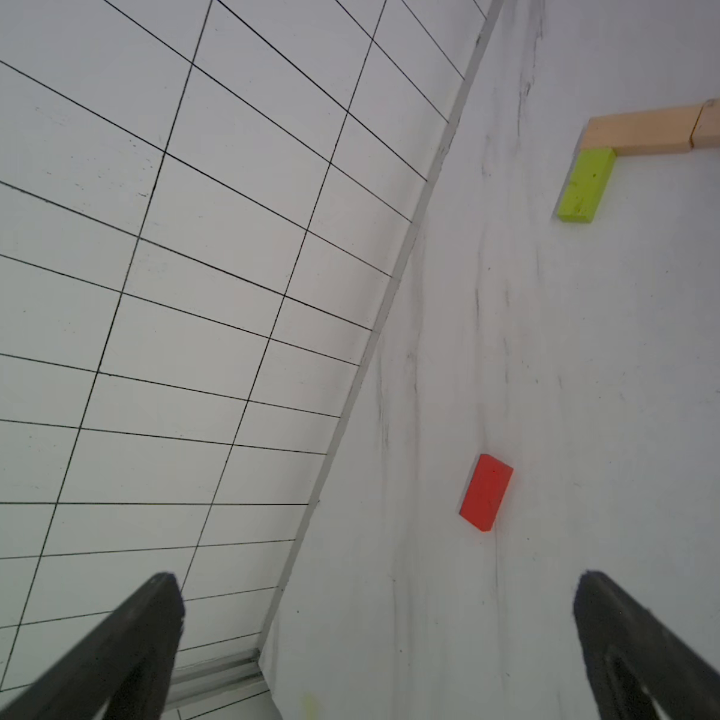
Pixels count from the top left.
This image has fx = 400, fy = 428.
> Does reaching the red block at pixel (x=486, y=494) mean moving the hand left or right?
right
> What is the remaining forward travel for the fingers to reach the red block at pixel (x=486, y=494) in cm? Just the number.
21.4
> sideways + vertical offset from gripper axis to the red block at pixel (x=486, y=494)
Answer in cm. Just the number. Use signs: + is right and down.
(10.6, 17.8)
